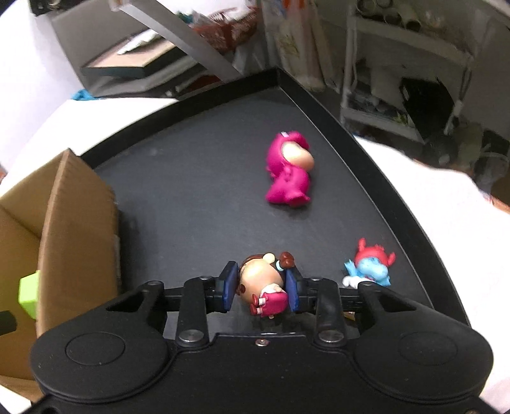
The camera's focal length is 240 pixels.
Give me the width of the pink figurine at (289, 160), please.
Approximately 0.040 m.
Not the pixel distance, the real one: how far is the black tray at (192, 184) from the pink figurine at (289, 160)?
Looks like 0.102 m.
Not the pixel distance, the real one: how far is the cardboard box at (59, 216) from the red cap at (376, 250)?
My estimate is 0.227 m.
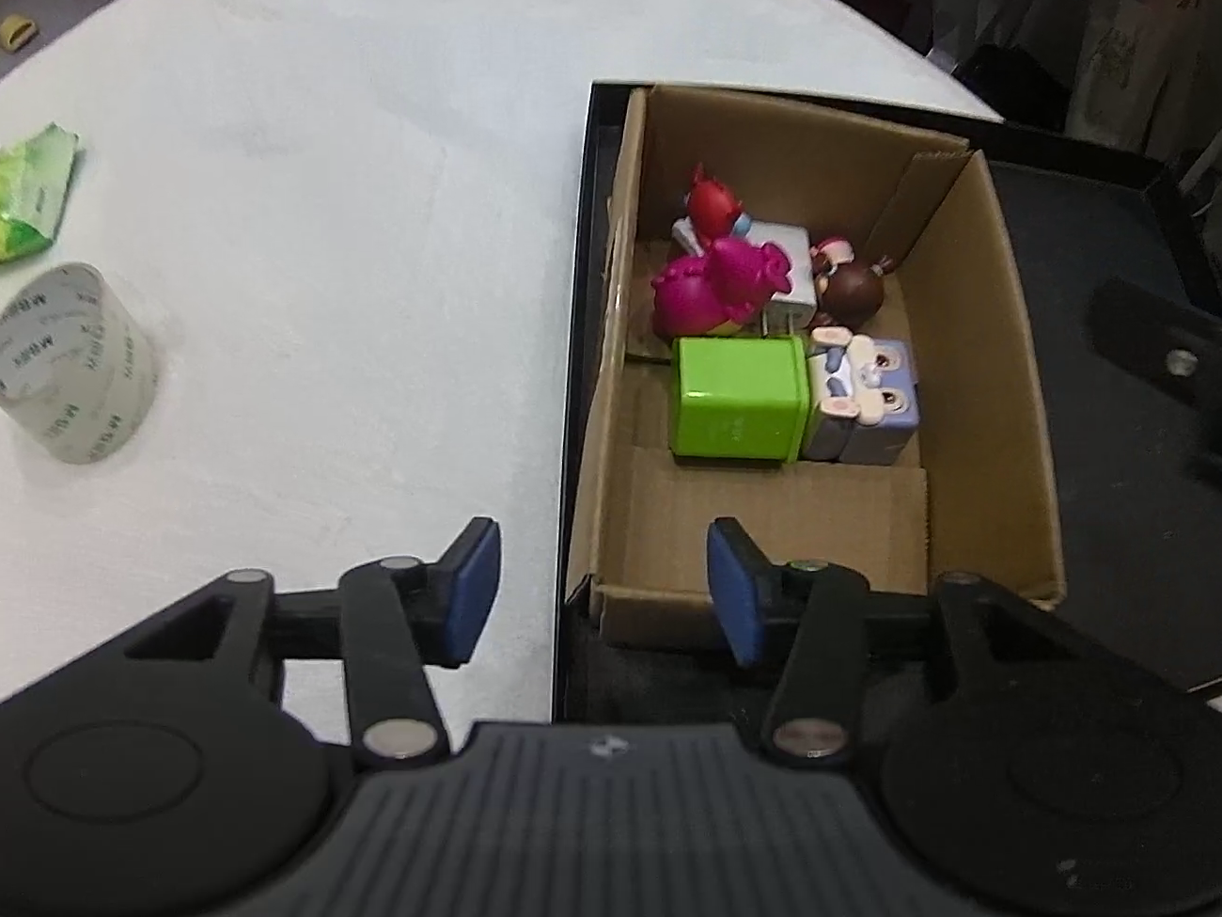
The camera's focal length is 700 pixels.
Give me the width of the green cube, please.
Approximately 0.052 m.
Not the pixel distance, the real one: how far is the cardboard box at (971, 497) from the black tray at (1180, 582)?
Looks like 0.181 m.
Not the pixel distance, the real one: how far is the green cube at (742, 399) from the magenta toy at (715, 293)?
My estimate is 0.046 m.
